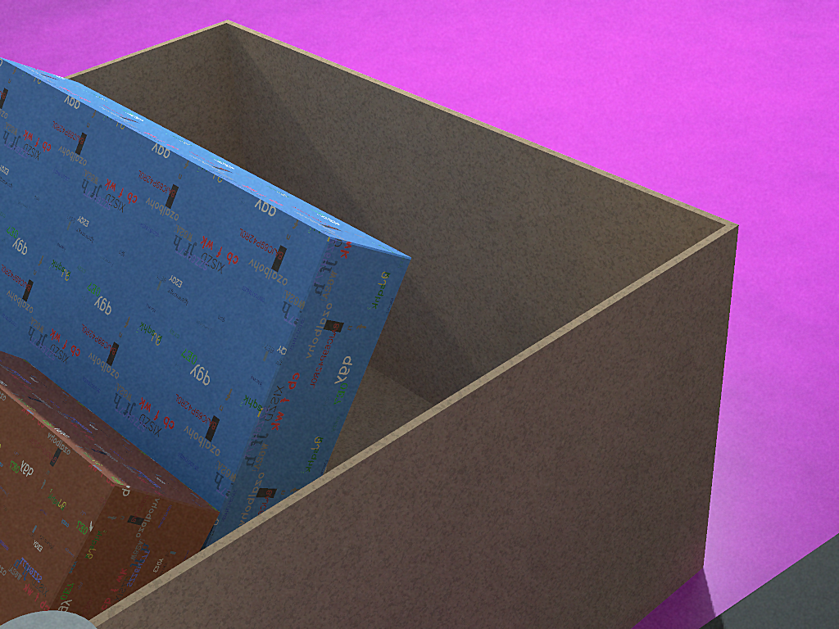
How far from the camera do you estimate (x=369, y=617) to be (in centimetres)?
51.8

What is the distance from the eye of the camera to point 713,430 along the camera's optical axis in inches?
26.30

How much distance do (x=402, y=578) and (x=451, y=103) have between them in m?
0.79

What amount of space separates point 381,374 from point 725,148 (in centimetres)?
43.5

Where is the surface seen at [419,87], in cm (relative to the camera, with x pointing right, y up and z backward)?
(0.0, 22.4, -128.5)

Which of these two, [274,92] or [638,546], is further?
[274,92]

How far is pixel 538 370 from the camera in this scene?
534 millimetres

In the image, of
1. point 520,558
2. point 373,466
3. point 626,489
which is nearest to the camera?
point 373,466

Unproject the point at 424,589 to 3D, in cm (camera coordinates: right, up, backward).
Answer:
(0.2, -11.3, -53.7)

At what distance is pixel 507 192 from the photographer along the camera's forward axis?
710 millimetres

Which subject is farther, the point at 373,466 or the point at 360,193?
the point at 360,193

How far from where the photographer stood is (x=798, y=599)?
68.7 centimetres

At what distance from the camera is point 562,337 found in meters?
0.54

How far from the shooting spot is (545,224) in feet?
2.29

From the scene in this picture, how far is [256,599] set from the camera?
464 mm

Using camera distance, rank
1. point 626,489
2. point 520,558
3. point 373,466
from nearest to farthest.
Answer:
point 373,466 → point 520,558 → point 626,489

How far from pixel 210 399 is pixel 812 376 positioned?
1.505 ft

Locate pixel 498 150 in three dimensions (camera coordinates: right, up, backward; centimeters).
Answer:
(4.3, 8.8, -70.1)

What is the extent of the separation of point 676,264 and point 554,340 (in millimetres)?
81

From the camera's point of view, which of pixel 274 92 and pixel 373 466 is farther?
pixel 274 92

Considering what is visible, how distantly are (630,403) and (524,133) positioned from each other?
0.62 metres

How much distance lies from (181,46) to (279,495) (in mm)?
364

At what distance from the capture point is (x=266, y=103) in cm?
85.3
